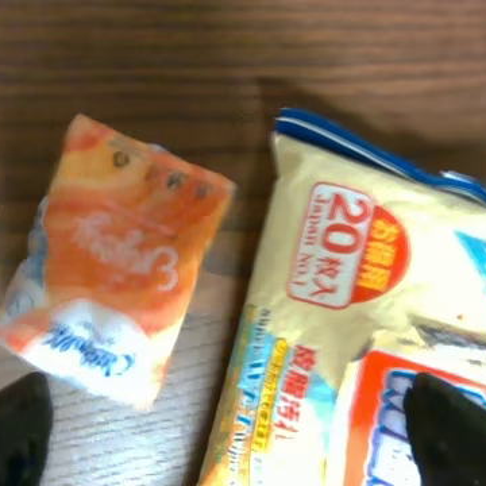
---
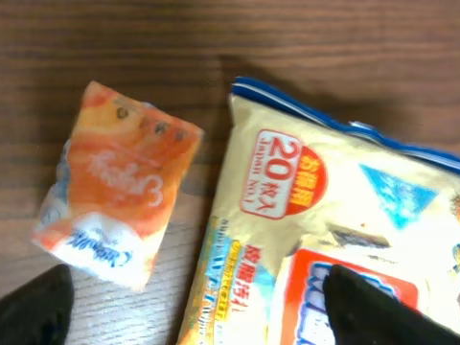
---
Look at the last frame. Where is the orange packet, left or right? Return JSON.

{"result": "left"}

